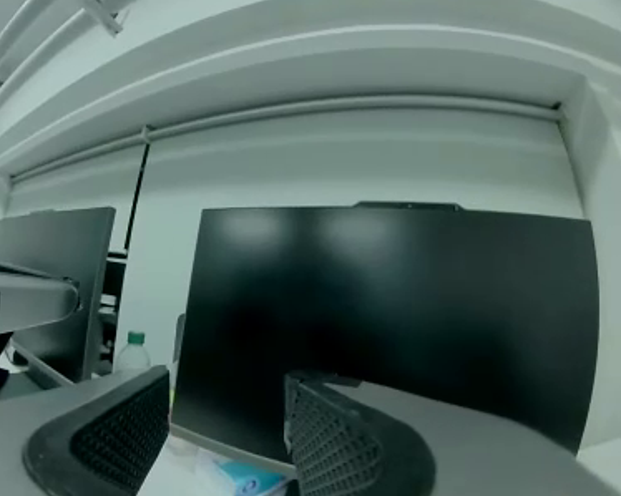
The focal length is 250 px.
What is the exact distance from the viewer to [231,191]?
841 mm

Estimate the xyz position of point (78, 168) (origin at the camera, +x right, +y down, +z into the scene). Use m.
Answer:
(-1.280, -0.476, 0.986)

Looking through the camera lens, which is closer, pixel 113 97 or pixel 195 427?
pixel 195 427

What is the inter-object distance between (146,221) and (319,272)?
2.894 feet

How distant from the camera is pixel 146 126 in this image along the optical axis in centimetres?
89.6

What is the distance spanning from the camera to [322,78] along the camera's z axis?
77.7 cm

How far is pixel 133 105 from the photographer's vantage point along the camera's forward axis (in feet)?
2.52

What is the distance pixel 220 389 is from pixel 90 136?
4.582 feet

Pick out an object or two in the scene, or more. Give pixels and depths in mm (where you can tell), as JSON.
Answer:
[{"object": "large monitor", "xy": [392, 319], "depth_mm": 264}, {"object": "blue label", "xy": [251, 485]}]

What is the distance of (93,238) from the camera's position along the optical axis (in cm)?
29.7

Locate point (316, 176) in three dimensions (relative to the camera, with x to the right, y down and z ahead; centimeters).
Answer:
(2.5, -23.2, 82.5)

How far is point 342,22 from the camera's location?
28.54 inches

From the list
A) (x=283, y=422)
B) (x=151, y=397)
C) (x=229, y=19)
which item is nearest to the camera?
(x=151, y=397)

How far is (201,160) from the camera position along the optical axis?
883 mm

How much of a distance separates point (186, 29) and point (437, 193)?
1.03m

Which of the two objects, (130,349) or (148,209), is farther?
(148,209)

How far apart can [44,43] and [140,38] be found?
1.519 ft

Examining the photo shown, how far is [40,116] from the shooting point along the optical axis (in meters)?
0.82
